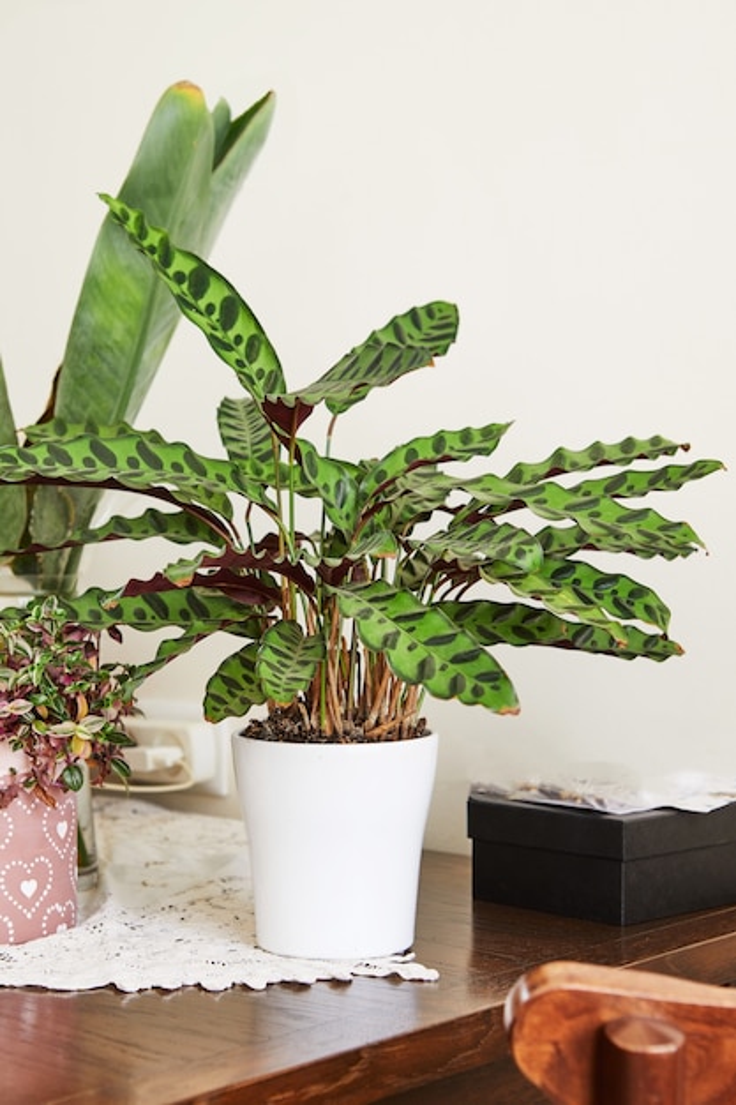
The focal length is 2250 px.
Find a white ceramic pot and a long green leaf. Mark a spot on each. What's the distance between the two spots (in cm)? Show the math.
White ceramic pot: at (336, 842), depth ≈ 145.2 cm
Long green leaf: at (129, 290), depth ≈ 167.7 cm
Gap in the image plane ≈ 41.4 cm
Depth gap = 167.7 − 145.2 = 22.5 cm
Distance = √(gap in the image plane² + depth gap²) = √(41.4² + 22.5²) = 47.1 cm
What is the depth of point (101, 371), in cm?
168.9
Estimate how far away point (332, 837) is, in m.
1.452
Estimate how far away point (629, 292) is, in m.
1.777
